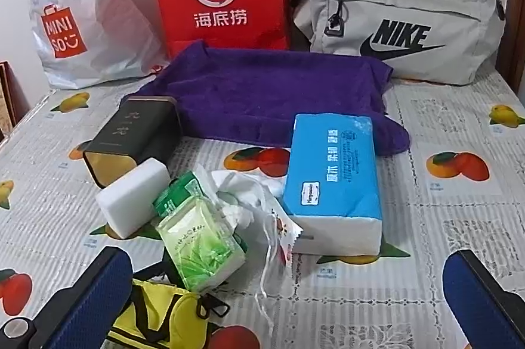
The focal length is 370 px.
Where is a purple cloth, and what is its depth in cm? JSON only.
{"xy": [245, 96], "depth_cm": 56.4}
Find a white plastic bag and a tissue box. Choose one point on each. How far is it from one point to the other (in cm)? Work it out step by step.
White plastic bag: pixel (93, 37), depth ~ 54.7 cm
Tissue box: pixel (332, 193), depth ~ 31.9 cm
Gap in the image plane ~ 43.6 cm
Depth gap = 54.7 - 31.9 = 22.8 cm
Straight-line distance = sqrt(gap in the image plane**2 + depth gap**2) = sqrt(43.6**2 + 22.8**2) = 49.2 cm
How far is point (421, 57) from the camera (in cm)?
56.8
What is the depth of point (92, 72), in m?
0.597
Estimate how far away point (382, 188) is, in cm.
40.1
